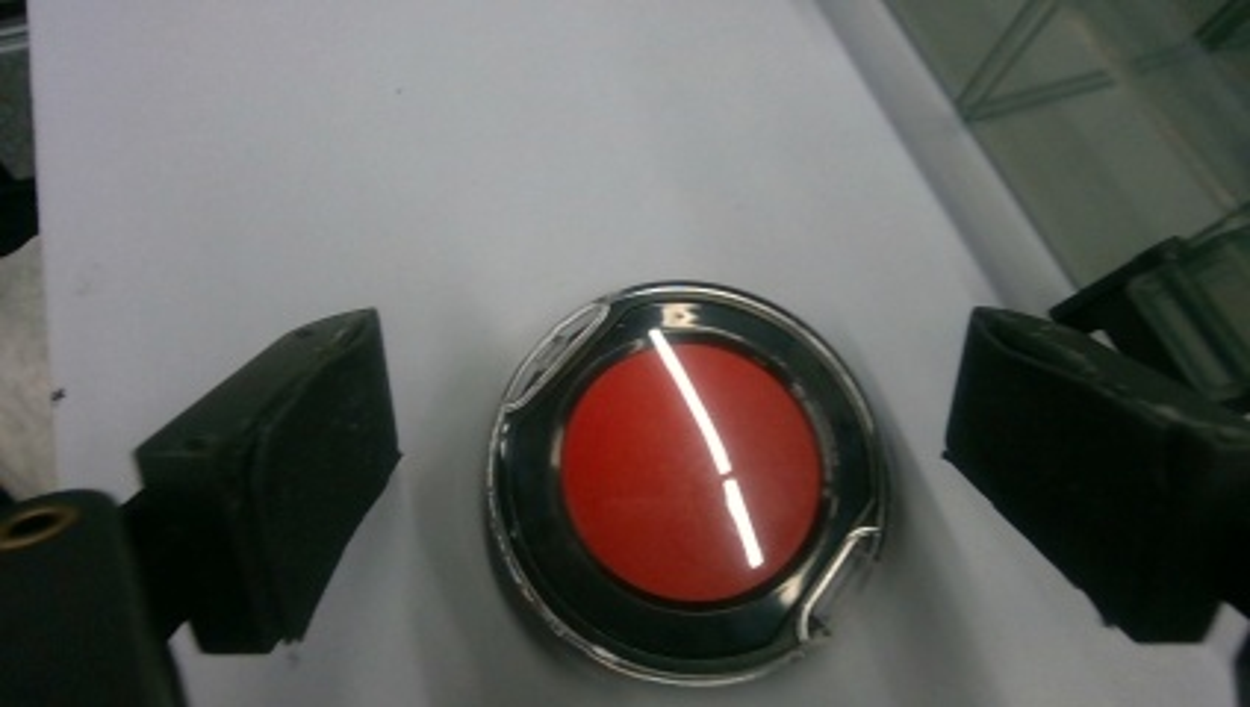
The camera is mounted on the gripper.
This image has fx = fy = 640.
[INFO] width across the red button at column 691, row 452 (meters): 0.04
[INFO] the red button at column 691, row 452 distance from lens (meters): 0.10
